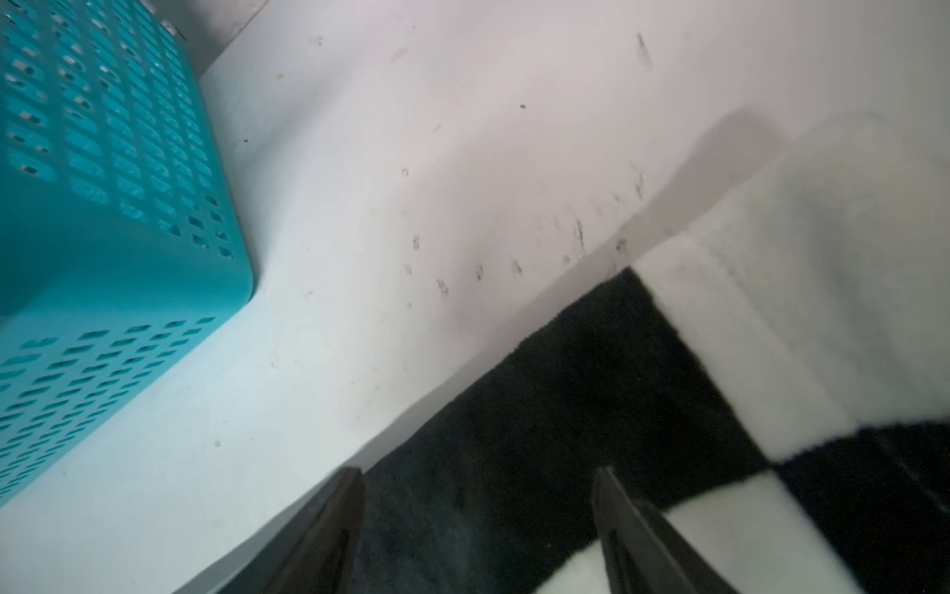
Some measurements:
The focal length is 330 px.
whats the distance to the pillowcase at (592, 370) from the gripper fingers
about 4.9cm

Along the approach direction, how far must the gripper still advance to reach the teal basket at (103, 180)?
about 6.2cm

Lining up with the teal basket at (103, 180) — what's the left/right and up/down move for the gripper?
left: 13.7cm, up: 6.8cm

